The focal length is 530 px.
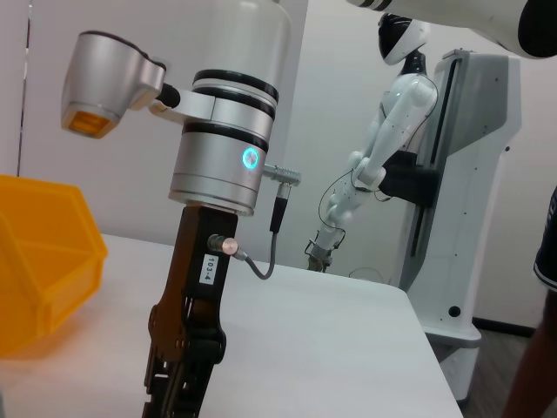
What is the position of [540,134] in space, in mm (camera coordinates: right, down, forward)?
(1265, -363, 2528)

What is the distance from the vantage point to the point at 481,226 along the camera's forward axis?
1.903 metres

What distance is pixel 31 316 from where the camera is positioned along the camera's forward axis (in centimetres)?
38.8

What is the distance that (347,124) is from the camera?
2.460m

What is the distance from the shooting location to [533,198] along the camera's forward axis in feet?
8.488

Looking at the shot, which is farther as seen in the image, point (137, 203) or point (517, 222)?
point (517, 222)

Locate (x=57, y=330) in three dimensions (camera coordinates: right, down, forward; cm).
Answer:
(-18.9, 10.5, 47.1)

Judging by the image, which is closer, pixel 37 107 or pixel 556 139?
pixel 37 107

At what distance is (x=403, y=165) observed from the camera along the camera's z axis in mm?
1955

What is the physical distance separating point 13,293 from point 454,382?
74.58 inches

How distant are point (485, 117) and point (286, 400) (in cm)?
166.5

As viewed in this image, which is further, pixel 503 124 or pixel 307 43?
pixel 307 43

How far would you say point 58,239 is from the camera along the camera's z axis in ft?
1.649

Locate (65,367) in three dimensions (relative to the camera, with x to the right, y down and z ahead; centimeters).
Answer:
(-16.0, 12.0, 41.4)

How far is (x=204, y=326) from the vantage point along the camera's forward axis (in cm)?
31.3

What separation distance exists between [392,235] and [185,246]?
2.177m

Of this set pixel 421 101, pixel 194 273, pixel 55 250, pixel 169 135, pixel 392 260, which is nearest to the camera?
pixel 194 273

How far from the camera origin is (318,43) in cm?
242.3

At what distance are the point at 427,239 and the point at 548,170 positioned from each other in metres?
0.996

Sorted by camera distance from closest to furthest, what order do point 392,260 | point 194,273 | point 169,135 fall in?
point 194,273 → point 169,135 → point 392,260

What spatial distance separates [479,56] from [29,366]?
179.1 cm

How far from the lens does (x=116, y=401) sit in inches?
14.86

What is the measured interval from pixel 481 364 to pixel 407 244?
724 millimetres
